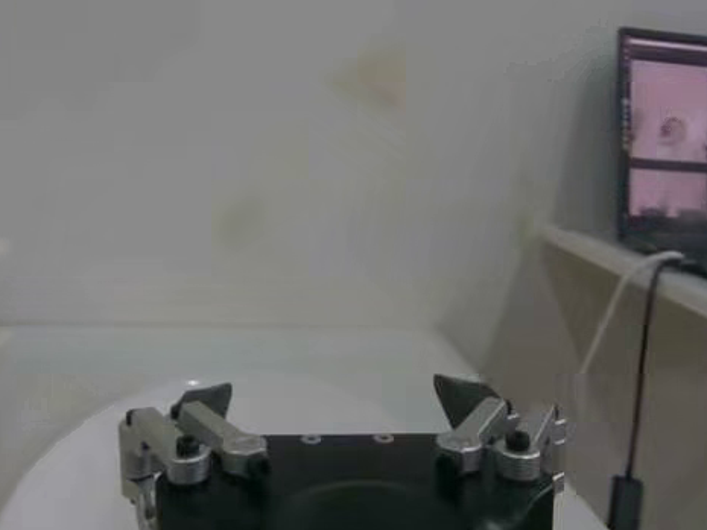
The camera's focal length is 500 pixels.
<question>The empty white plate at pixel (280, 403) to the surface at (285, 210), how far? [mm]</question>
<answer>249 millimeters</answer>
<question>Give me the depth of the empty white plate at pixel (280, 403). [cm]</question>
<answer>48.7 centimeters</answer>
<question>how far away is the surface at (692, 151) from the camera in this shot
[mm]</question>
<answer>665 millimeters</answer>
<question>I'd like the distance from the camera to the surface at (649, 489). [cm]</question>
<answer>87.1 centimeters</answer>
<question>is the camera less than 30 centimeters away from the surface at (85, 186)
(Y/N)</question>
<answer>N</answer>
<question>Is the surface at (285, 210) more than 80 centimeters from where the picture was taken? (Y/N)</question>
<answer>N</answer>
